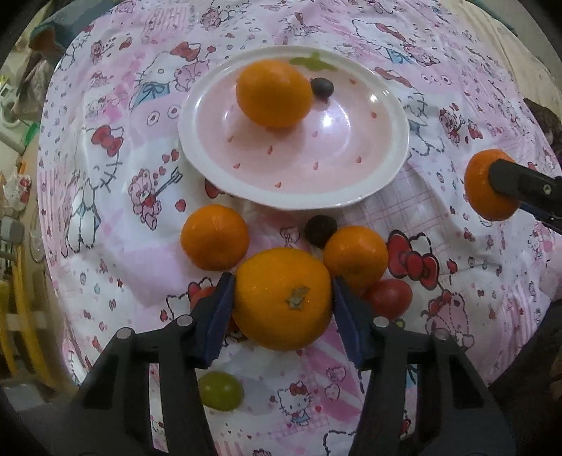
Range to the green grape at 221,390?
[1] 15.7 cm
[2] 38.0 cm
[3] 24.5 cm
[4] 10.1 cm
[4]
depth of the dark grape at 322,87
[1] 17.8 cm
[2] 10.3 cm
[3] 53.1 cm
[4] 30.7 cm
[1]
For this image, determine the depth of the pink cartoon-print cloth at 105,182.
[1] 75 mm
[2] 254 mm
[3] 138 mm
[3]
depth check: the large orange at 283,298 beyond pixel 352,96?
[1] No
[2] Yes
[1]
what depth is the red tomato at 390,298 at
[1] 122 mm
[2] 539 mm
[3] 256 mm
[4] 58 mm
[1]
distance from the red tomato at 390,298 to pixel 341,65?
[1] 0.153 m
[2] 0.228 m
[2]
